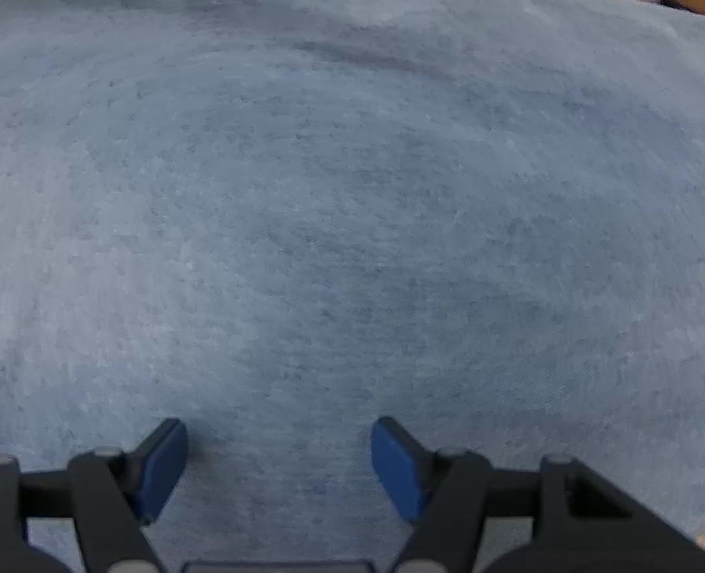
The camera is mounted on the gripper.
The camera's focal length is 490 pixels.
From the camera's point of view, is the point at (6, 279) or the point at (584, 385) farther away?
The point at (584, 385)
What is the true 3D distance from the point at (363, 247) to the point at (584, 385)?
9.5 cm
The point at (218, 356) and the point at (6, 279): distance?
8.0 cm
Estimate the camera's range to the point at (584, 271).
17.0 cm
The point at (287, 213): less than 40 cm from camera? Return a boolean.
True
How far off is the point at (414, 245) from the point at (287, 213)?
4.4 cm
